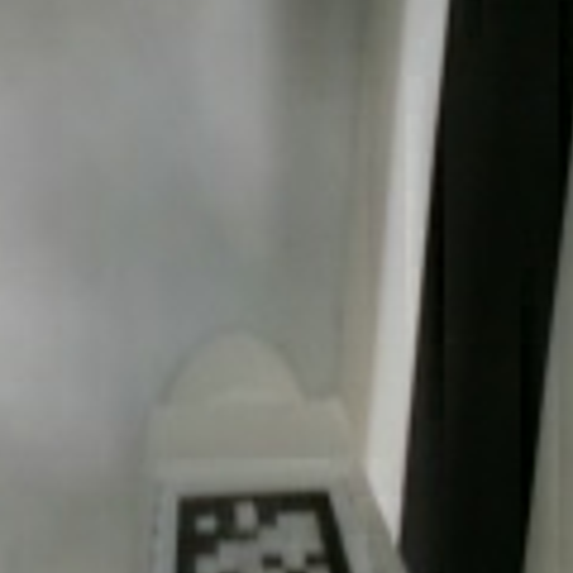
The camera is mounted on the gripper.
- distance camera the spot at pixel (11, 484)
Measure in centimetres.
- Estimated at 14.4 centimetres.
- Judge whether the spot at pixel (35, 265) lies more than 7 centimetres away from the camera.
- yes
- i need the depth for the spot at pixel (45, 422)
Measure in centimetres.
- 14.4 centimetres from the camera.
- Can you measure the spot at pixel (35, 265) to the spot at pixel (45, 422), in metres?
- 0.018 metres or so.
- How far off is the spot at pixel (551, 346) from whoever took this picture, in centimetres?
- I'd say 15.7 centimetres.
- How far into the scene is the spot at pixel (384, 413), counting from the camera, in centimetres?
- Close to 12.5 centimetres.
